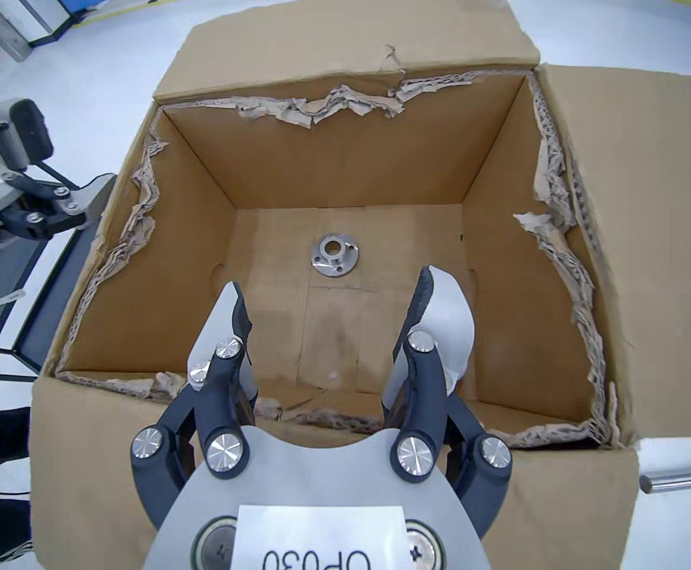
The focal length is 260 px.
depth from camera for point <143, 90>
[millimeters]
1730 mm.
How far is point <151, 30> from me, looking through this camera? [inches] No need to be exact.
83 in.
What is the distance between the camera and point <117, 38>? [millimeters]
2181 mm.
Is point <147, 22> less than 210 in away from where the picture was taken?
Yep.
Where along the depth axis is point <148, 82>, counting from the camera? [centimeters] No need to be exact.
176 cm.
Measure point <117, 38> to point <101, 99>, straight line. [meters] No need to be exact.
1.02 m.
